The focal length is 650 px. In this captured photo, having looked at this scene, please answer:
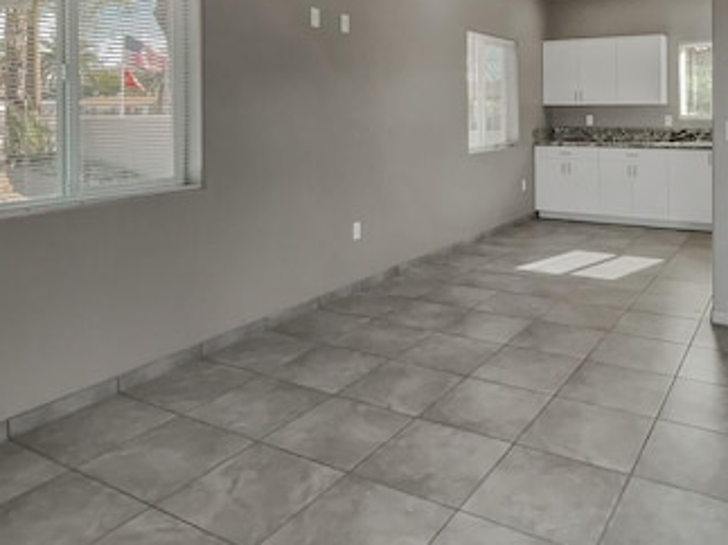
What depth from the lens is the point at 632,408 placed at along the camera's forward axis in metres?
2.75

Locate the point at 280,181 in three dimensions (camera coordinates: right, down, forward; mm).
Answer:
(-477, -573, 4047)

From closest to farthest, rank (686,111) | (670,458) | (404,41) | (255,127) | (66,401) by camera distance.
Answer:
(670,458) < (66,401) < (255,127) < (404,41) < (686,111)

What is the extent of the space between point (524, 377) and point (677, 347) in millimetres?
944

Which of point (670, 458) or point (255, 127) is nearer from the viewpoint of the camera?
point (670, 458)

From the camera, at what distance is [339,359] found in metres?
3.56

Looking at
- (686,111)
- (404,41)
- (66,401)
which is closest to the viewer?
(66,401)

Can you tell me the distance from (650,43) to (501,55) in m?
1.70

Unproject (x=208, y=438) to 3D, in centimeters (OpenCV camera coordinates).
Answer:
(-59, 64, 286)

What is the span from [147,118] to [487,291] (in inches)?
97.6

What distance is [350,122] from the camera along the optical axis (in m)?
4.49

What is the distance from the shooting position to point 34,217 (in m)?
2.96

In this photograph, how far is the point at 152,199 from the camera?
3.39 meters

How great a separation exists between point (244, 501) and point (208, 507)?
11cm

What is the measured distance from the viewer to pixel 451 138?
18.6 ft

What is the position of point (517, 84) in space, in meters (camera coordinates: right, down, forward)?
(1.73, -2.12, 6.90)

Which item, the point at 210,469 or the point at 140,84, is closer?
the point at 210,469

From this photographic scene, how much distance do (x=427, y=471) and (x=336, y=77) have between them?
279 cm

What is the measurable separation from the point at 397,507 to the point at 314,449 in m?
0.53

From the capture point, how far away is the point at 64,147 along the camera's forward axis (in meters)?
3.11

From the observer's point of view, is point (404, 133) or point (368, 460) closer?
point (368, 460)

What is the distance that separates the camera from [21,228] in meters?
2.93

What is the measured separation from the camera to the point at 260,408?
3076mm
